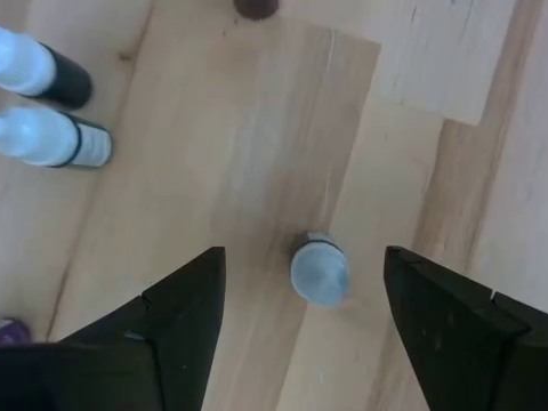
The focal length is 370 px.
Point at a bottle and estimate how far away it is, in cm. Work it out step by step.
Location: (26, 69)
Opposite edges: (11, 91), (30, 35)
Apparent size = sqrt((30 - 11)**2 + (91 - 35)**2) = 59 px
Physical size ~ 1.8 cm
Depth = focal length * physical size / apparent size = 370 * 1.8 / 59 = 11.3 cm
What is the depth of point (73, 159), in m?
0.120
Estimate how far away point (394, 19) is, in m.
0.139
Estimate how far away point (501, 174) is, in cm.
14.0
